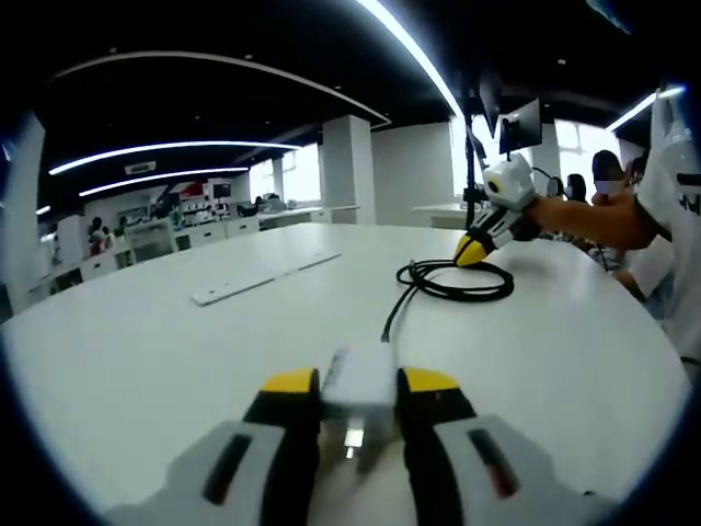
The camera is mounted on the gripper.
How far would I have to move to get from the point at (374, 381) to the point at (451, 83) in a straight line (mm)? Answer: That's roughly 4026 mm.
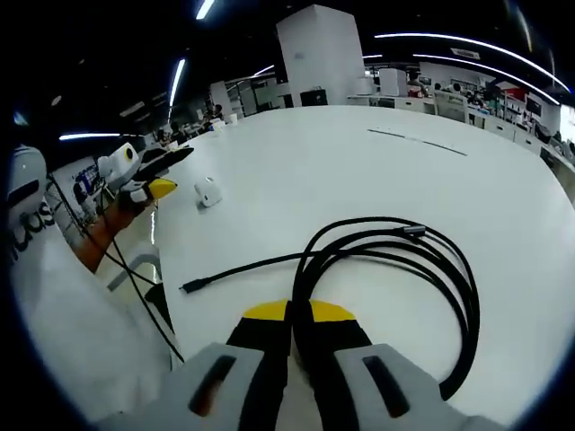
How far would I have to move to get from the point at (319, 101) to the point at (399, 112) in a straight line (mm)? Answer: That's roughly 2232 mm.
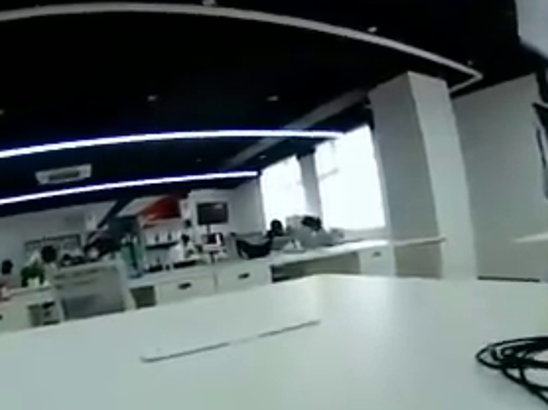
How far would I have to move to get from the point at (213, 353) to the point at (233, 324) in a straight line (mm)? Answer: That's roughly 201 mm.
